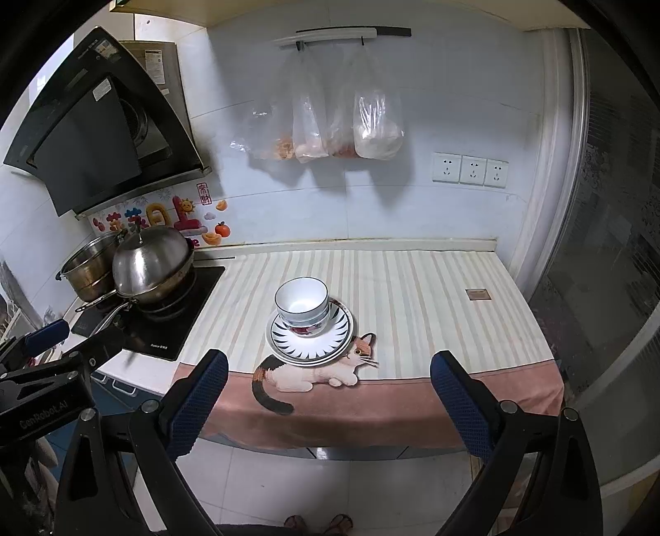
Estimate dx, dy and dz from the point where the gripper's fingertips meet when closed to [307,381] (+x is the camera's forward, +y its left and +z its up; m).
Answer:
(0.378, 0.044, -0.179)

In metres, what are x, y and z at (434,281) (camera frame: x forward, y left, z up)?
(0.709, -0.317, -0.006)

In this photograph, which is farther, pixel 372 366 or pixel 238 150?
pixel 238 150

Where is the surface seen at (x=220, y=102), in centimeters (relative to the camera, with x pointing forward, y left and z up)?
(54.9, 30.6, 50.7)

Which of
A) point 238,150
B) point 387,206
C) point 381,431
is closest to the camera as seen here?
point 381,431

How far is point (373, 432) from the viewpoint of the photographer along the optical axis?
1.468 ft

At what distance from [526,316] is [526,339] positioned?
0.284ft

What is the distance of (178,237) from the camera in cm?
67.7

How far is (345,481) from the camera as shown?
34.34 inches

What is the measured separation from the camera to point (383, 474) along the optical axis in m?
0.877

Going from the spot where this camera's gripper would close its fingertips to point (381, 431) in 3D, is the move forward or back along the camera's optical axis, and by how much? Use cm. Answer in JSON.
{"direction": "forward", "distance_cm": 31.6}

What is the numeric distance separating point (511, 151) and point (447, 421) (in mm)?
769

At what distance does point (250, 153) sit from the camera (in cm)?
59.6

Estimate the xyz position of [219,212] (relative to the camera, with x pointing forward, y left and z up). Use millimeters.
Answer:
(800, 372, 230)

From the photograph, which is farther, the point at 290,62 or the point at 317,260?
the point at 317,260

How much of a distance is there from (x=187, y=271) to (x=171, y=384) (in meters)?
0.326

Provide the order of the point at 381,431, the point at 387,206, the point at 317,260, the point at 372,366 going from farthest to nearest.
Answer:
the point at 317,260
the point at 387,206
the point at 372,366
the point at 381,431

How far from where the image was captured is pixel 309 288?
0.574 metres

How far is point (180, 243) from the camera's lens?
0.671 m

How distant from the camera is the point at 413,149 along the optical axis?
2.026 ft

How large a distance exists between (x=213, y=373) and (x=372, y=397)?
437 millimetres

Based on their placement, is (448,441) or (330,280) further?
(330,280)

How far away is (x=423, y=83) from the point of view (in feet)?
1.595

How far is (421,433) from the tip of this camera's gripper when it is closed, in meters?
0.472

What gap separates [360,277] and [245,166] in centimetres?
48.7

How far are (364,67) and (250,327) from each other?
0.725 m

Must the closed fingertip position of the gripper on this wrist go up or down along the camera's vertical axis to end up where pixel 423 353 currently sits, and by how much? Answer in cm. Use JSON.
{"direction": "down", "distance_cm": 13.1}
